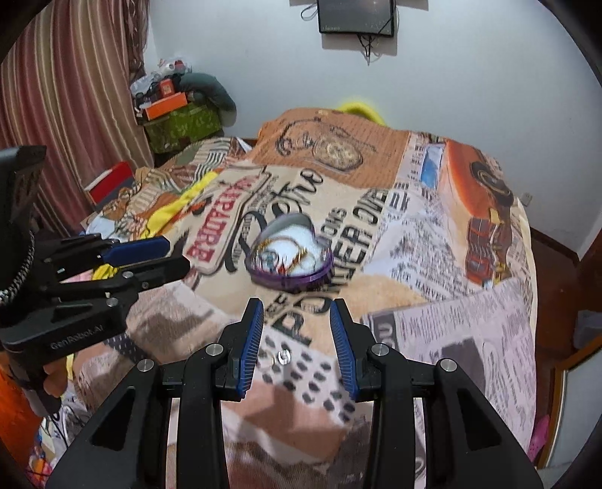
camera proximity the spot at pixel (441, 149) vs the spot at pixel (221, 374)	The spot at pixel (221, 374).
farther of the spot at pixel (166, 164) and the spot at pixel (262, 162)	The spot at pixel (166, 164).
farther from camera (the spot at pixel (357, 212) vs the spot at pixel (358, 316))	The spot at pixel (357, 212).
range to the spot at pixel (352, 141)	57.7 centimetres.
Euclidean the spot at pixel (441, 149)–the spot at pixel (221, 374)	72.0 centimetres.
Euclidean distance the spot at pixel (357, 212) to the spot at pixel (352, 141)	34.6 centimetres.
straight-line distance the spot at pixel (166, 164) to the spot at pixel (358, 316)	118.8 centimetres.
